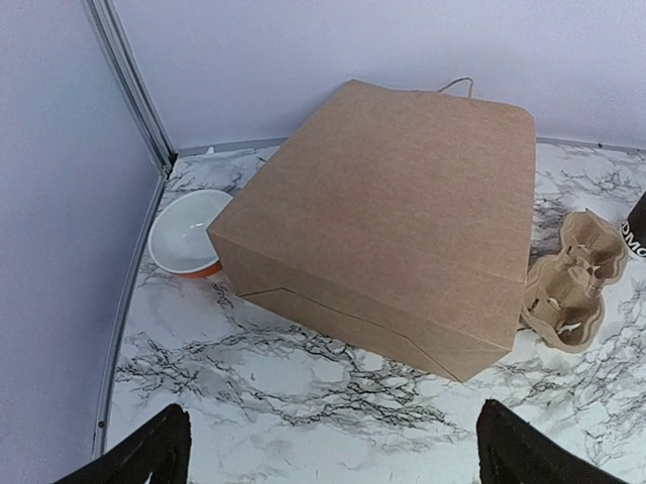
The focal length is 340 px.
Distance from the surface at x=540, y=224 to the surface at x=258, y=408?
42.0 cm

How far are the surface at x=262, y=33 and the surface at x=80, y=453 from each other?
58.9 cm

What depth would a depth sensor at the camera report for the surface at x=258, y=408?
30.6 cm

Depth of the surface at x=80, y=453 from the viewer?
28.1 cm

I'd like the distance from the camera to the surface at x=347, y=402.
30.5 cm

